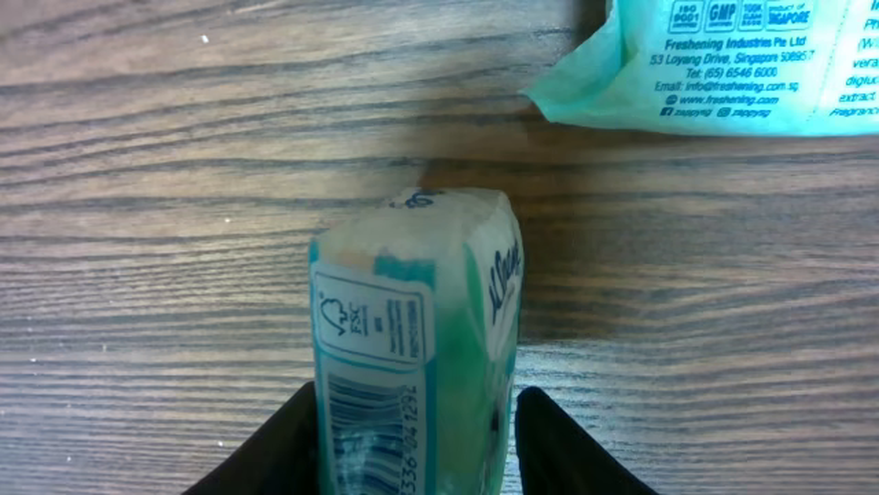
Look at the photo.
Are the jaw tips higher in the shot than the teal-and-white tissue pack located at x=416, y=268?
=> No.
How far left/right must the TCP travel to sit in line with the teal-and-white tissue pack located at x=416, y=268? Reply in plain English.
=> Probably 0.2 centimetres to the left.
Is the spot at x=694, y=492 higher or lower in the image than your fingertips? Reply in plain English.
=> In the image, the spot at x=694, y=492 appears lower than the fingertips.
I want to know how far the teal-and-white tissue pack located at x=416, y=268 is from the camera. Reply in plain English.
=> Roughly 6.2 centimetres from the viewpoint.
